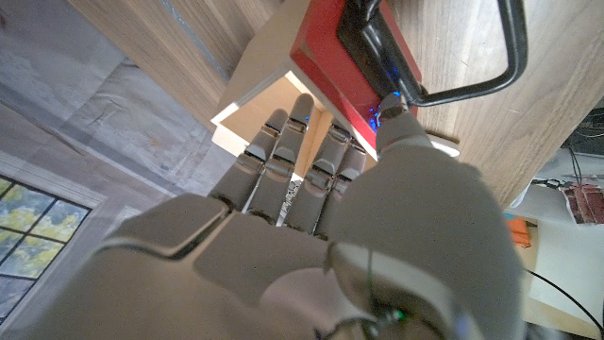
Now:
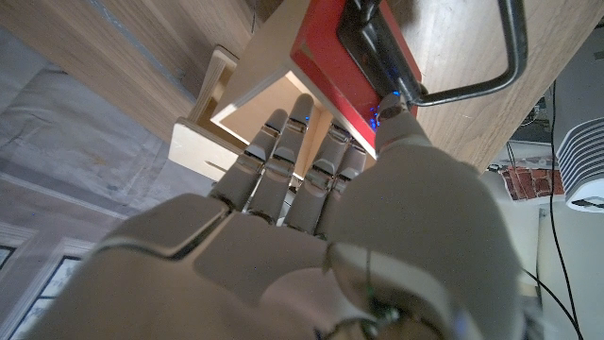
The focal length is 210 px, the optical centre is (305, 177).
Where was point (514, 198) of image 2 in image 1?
[579, 221]
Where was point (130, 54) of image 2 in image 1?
[189, 48]
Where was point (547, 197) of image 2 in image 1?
out of view
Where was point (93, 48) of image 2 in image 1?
[160, 44]
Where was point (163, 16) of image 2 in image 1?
[219, 12]
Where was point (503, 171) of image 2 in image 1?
[565, 188]
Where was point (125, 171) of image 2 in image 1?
[175, 154]
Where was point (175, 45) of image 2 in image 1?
[226, 39]
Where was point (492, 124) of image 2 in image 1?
[545, 120]
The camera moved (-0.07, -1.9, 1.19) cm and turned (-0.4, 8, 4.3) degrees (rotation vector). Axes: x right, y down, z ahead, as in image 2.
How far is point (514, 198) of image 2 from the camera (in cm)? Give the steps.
Match in image 1: (579, 221)
Lens distortion: small
With the camera's turn undone = (579, 221) rotated by (0.4, -8, -4.3) degrees = (513, 197)
Parallax in x = 513 - 514 = -1 px, too small to triangulate
Depth ≈ 142.1 cm
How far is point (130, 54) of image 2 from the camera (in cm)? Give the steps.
Match in image 1: (189, 48)
Lens distortion: small, but non-square pixels can throw off triangulation
Depth ≈ 31.2 cm
